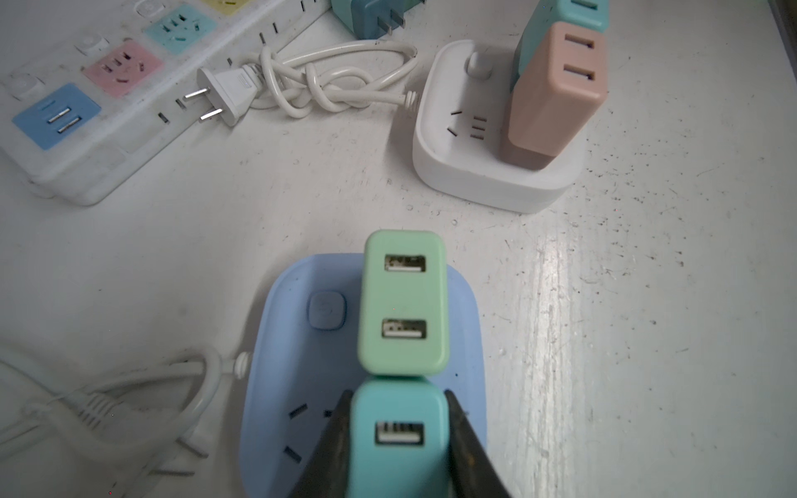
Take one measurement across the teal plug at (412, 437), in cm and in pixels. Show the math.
Real size ≈ 2.5 cm
Opposite edges: (350, 437), (449, 437)
Apparent size = 449 - 350 = 99 px
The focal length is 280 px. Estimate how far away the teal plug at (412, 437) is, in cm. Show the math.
Depth = focal length * real size / apparent size = 280 * 2.5 / 99 = 7.1 cm
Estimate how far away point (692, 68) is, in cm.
22.5
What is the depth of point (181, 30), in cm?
18.0
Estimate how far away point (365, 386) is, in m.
0.074
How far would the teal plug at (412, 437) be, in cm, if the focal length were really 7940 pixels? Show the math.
Depth = focal length * real size / apparent size = 7940 * 2.5 / 99 = 200.5 cm
